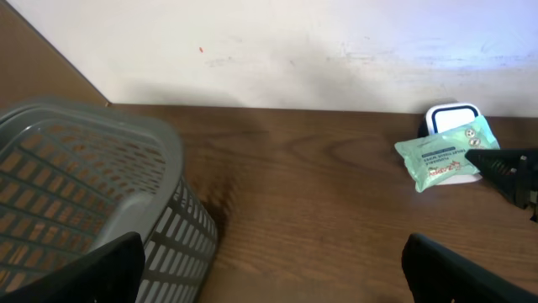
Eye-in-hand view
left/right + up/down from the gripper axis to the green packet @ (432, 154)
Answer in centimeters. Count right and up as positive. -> +24, -11
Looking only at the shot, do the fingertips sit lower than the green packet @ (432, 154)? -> yes
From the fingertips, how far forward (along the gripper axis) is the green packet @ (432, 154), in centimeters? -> 29
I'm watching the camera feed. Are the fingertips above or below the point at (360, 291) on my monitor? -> above
